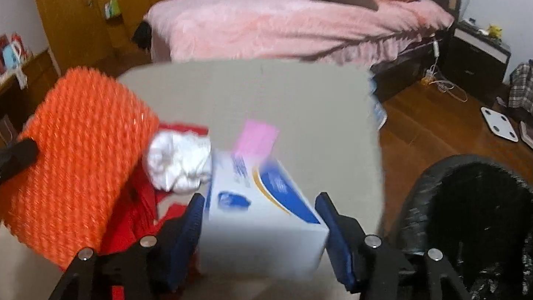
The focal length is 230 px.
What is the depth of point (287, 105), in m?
0.303
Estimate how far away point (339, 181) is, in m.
0.205
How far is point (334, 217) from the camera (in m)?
0.092
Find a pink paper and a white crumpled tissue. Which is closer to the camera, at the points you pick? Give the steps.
Pink paper: pixel (256, 137), depth ≈ 23.3 cm
White crumpled tissue: pixel (179, 162), depth ≈ 19.9 cm
Compare the depths: 19.9 < 23.3
Answer: white crumpled tissue
